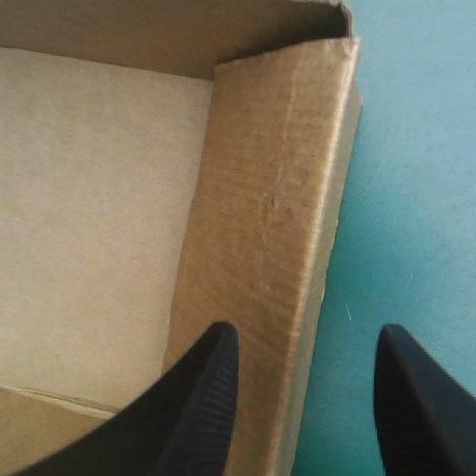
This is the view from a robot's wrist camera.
1. Specify the displacement of the fingertips to the box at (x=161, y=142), resolved along the gripper's left-right, up-down and forward-back axes. Reply in plain English.
From the current fingertip position, the box is reached by moving 2.8 inches left, 0.8 inches up and 6.1 inches forward.
